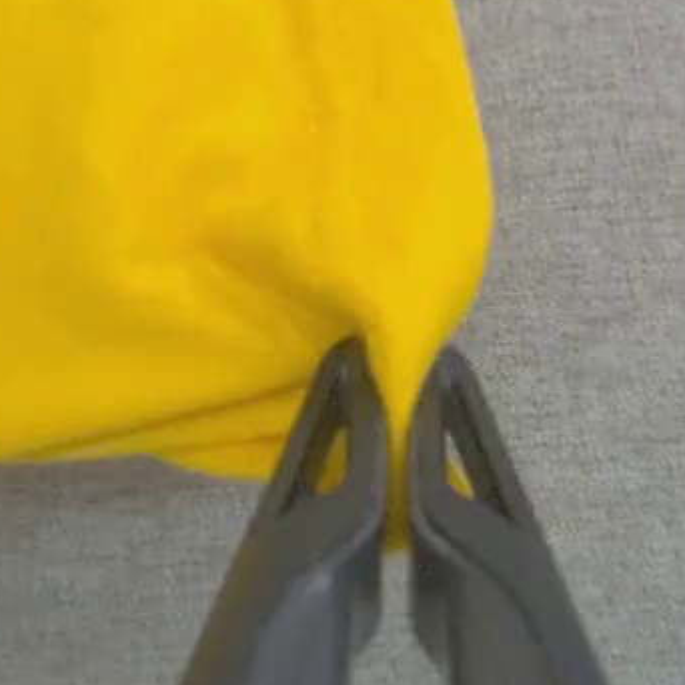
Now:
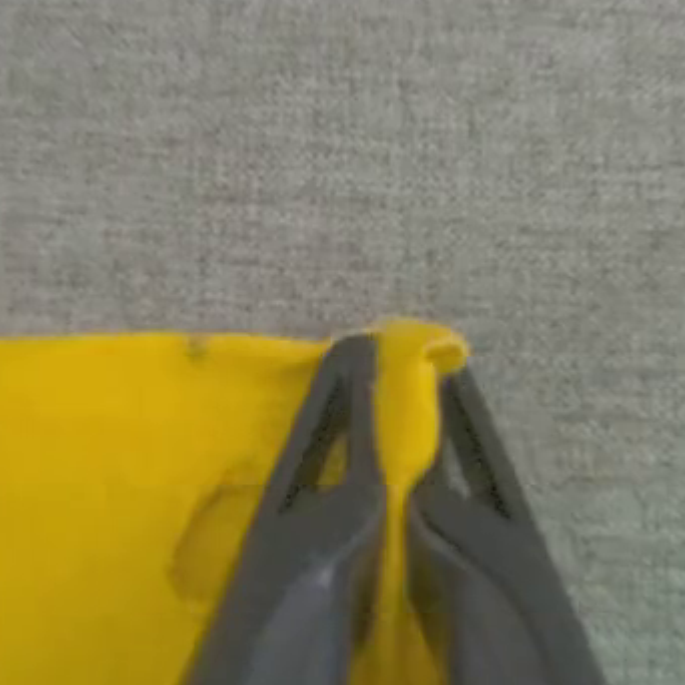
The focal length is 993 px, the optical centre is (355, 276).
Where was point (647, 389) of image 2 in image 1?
out of view
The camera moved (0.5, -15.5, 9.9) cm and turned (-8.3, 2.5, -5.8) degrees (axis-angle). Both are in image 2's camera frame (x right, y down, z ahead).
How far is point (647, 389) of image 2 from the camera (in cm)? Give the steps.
Match in image 1: out of view, so can't triangulate
Estimated depth ≈ 10.2 cm
